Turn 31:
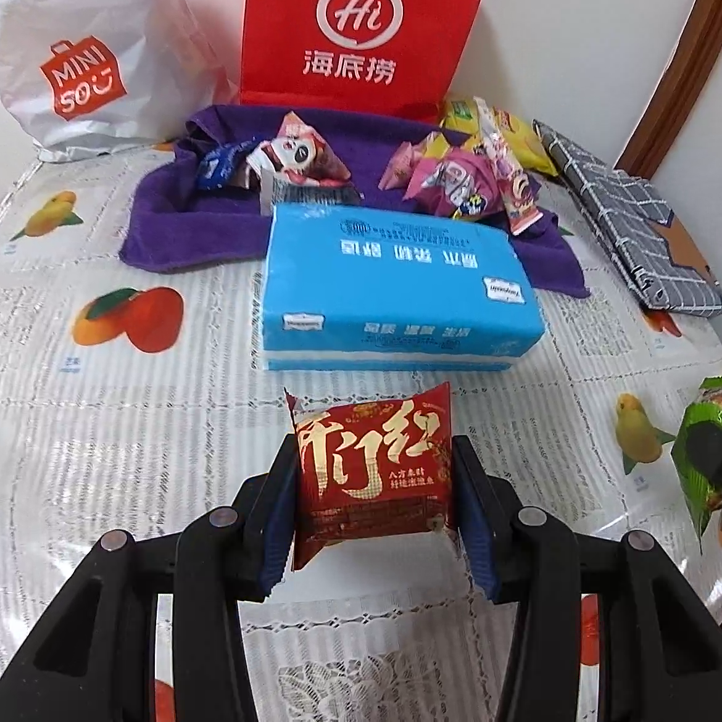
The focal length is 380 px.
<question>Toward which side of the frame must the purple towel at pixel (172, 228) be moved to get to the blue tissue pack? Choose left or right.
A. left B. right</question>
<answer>B</answer>
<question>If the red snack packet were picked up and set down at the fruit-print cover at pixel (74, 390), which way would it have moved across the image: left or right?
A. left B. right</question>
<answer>A</answer>
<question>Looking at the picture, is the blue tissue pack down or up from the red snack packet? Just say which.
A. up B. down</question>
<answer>A</answer>
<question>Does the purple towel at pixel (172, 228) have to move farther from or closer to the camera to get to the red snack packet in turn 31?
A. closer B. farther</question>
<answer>A</answer>
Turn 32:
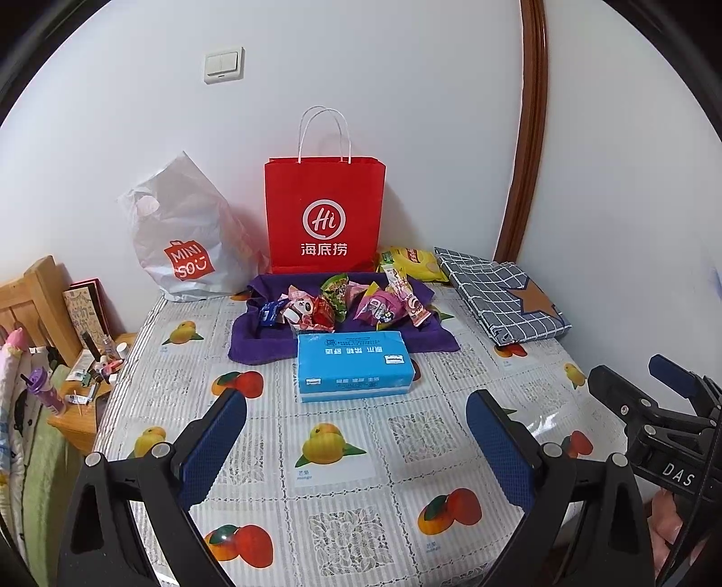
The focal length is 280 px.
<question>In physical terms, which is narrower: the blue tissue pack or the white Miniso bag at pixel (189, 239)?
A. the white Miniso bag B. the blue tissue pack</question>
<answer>B</answer>
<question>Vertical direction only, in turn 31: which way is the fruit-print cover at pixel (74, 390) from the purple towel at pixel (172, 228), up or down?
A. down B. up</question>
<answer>A</answer>
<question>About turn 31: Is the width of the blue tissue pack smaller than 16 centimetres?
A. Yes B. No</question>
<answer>A</answer>
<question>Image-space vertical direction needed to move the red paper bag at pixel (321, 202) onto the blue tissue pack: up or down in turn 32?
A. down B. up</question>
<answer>A</answer>
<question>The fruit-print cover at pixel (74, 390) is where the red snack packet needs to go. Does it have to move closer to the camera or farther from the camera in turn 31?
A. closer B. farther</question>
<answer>B</answer>
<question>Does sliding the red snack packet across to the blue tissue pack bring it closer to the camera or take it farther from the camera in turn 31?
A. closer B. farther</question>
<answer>B</answer>
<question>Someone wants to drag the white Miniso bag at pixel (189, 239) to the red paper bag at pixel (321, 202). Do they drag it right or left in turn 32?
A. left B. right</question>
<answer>B</answer>
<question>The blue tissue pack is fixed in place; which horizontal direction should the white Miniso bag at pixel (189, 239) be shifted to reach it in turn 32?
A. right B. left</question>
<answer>A</answer>
